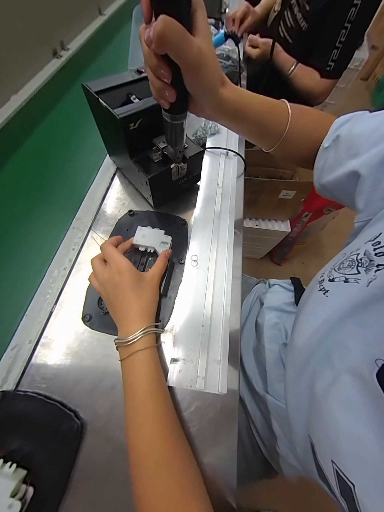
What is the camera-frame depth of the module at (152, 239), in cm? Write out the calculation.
Opposite edges: (134, 235), (171, 245)
Actual size across the line of sight ≈ 6.6 cm
Apparent size = sqrt((171 - 134)^2 + (245 - 235)^2) = 38 px
Focal length ≈ 180 px
Distance = focal length * actual size / apparent size = 180 * 6.6 / 38 = 31.3 cm
